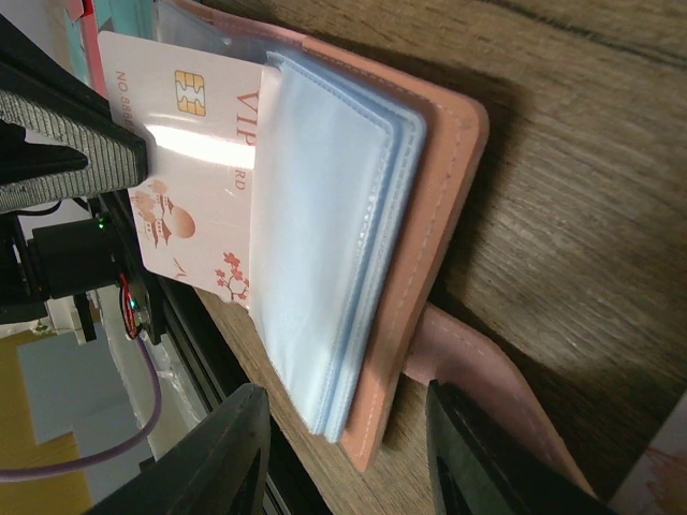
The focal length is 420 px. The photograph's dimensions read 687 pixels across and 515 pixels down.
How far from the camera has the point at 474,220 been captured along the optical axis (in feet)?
0.257

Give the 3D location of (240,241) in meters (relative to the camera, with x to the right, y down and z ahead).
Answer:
(-0.034, -0.005, 0.141)

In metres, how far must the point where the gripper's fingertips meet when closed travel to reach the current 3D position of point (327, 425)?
0.032

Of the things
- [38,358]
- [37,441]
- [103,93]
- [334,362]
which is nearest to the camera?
[334,362]

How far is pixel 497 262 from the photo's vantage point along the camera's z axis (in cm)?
7.7

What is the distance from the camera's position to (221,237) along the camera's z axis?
14.3 centimetres

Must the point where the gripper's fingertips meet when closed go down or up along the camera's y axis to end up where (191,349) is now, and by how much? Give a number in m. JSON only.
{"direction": "down", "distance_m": 0.029}

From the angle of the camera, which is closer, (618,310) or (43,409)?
(618,310)

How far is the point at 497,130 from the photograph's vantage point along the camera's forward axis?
0.070m

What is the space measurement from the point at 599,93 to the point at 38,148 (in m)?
0.160

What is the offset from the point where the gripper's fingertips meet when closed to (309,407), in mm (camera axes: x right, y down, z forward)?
(-11, 10, 30)

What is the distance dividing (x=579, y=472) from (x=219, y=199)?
116 millimetres

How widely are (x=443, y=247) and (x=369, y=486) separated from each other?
9.6 cm

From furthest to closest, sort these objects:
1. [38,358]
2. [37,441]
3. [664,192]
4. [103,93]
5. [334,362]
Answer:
[38,358] > [37,441] > [103,93] > [334,362] > [664,192]

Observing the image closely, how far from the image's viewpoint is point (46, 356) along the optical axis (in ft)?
11.331

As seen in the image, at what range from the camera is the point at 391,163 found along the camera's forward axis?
0.262 ft

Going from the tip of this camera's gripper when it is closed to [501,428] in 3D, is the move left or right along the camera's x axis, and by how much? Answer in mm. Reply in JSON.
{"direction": "right", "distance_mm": 25}

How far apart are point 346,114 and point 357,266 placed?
3.3 centimetres

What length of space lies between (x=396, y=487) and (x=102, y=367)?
4013 millimetres

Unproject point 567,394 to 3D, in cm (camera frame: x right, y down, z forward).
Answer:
(3.9, 2.4, 7.2)

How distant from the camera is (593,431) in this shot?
70mm

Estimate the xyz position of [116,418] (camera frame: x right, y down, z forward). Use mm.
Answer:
(-1792, 1287, 3304)

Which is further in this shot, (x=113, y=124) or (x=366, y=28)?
(x=113, y=124)

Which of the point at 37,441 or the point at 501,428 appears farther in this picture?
the point at 37,441

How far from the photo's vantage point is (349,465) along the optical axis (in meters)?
0.145

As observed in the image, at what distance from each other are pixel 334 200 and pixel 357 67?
0.029m

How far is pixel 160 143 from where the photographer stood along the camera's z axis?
128 mm
